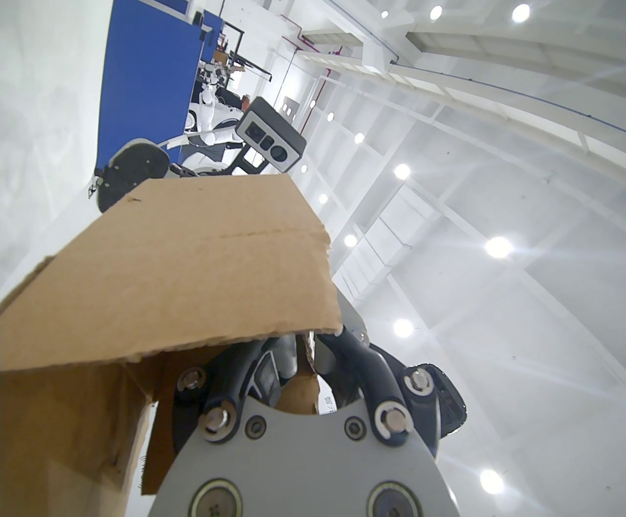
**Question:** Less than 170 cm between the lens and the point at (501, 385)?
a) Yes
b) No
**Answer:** b

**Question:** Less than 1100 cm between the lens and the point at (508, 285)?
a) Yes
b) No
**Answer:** a

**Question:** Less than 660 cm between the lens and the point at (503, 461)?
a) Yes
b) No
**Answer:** a

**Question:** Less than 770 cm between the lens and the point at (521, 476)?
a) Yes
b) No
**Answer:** a

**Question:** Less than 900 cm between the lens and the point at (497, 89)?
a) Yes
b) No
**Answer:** a

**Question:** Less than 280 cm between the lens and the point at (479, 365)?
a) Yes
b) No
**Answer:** b

